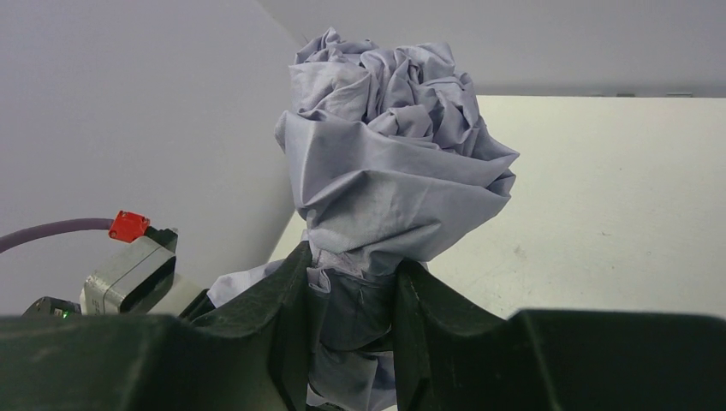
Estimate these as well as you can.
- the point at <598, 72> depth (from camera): 50 cm
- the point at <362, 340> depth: 12 cm
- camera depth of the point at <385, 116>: 11 cm
